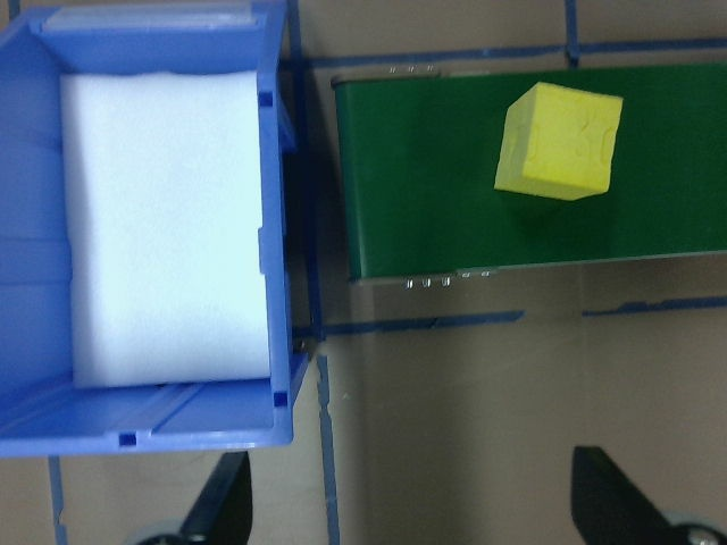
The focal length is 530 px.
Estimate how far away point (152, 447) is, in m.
0.328
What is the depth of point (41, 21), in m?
0.389
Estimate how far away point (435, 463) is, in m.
0.480
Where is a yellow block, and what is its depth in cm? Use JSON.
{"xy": [561, 142], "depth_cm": 35.1}
